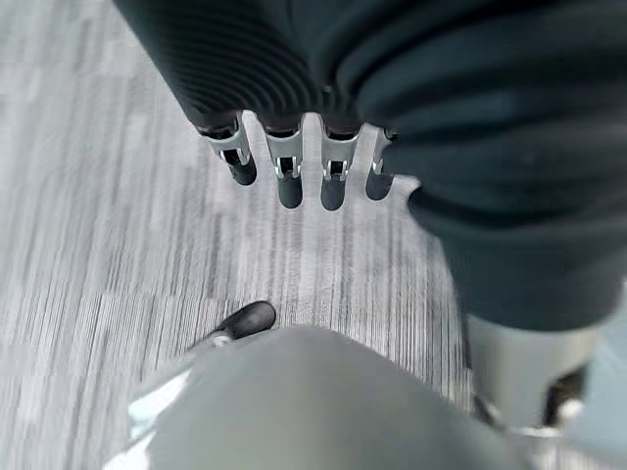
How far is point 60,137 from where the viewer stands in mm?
521

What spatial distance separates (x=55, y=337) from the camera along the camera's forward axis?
1.543 ft

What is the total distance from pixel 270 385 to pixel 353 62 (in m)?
0.129

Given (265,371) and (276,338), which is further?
(276,338)

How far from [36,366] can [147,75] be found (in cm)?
51.8

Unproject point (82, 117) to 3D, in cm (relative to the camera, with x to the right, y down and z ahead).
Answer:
(-41.0, -23.5, 53.2)

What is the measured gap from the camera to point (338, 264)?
1.819 ft

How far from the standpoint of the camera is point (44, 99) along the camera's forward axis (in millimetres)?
527

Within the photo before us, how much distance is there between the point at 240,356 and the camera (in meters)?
0.163

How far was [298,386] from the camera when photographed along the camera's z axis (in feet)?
0.447

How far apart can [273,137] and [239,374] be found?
0.112 metres

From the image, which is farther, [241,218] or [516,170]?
[241,218]

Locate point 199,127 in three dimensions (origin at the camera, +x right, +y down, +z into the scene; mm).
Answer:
(-44, -46, 114)

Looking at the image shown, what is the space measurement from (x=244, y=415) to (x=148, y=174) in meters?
0.524

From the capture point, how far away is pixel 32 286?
478 millimetres

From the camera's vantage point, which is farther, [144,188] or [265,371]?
[144,188]

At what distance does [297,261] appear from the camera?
0.545 meters

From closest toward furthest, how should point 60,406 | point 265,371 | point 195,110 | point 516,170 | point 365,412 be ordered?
point 516,170
point 195,110
point 365,412
point 265,371
point 60,406

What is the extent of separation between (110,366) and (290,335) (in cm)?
43.7

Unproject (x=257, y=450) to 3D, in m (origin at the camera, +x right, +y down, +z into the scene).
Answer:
(-0.023, 0.073, 0.113)

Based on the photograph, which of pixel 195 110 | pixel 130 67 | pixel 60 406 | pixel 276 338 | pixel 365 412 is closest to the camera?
pixel 195 110

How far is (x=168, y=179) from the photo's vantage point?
536 mm

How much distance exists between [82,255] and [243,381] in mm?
496
